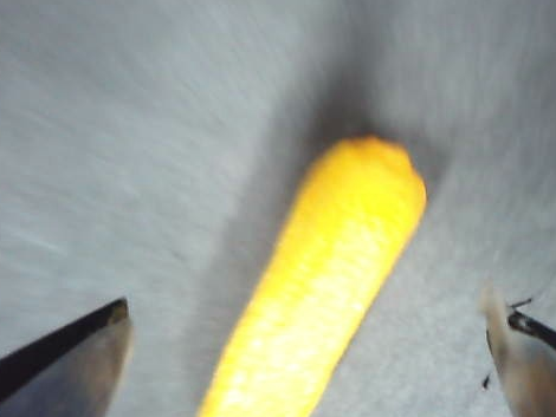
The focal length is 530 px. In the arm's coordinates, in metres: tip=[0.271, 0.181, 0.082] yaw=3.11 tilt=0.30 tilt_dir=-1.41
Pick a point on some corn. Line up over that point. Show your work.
Corn: at (315, 305)
Going straight down, the gripper lands at: (319, 279)
Gap right in the picture ≈ -0.001 m
Gap up in the picture ≈ -0.009 m
Picture right, in the arm's axes = (cos(yaw), sin(yaw)) = (cos(3.11), sin(3.11)) = (-1.000, 0.032)
Picture up, in the arm's axes = (-sin(yaw), cos(yaw)) = (-0.032, -1.000)
Move = gap right · picture right + gap up · picture up = -0.001 · (-1.000, 0.032) + (-0.009) · (-0.032, -1.000) = (0.001, 0.009) m
Goal = tip + move = (0.271, 0.181) + (0.001, 0.009) = (0.272, 0.190) m
Distance to move = √(0.001² + 0.009²) = 0.009 m
Lined up to begin with (within 0.02 m)? 0.009 < 0.02, so yes
